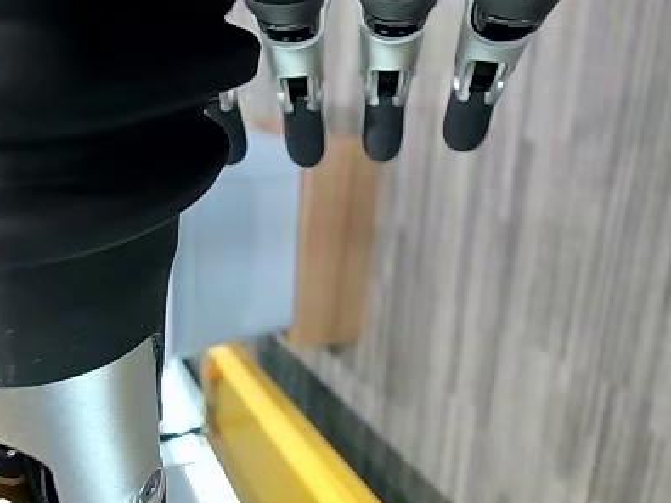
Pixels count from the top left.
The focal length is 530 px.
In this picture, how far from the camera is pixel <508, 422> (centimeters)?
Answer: 71.3
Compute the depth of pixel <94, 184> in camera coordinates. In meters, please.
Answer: 0.057
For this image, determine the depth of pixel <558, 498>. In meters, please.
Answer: 0.656
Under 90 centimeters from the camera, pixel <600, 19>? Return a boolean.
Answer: True
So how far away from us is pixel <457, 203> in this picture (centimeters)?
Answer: 74.2
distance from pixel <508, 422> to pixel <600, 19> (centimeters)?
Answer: 49.9
